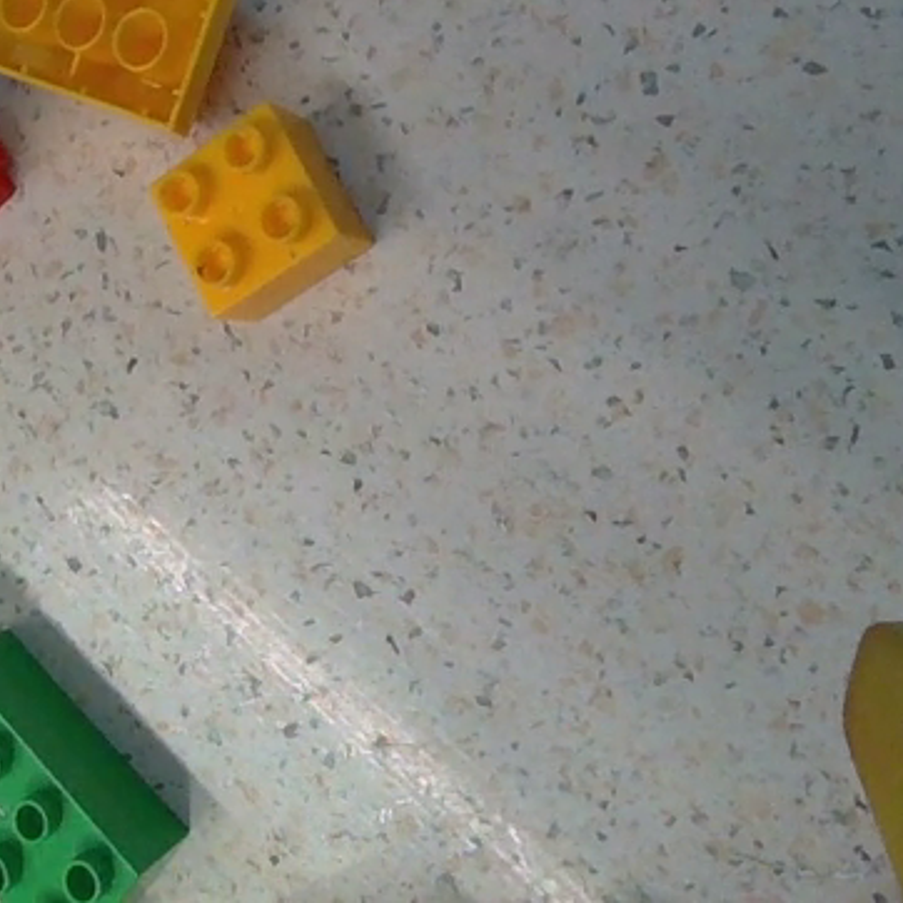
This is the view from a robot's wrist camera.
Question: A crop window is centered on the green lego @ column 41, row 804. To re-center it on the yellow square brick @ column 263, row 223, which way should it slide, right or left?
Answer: Right

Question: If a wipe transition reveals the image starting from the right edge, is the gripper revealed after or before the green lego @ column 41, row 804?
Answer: Before

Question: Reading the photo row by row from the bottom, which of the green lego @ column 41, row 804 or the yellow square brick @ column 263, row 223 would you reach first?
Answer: The green lego

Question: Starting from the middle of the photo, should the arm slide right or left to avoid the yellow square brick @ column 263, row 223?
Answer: Right

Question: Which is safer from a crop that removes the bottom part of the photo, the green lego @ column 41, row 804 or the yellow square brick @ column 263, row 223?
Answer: The yellow square brick

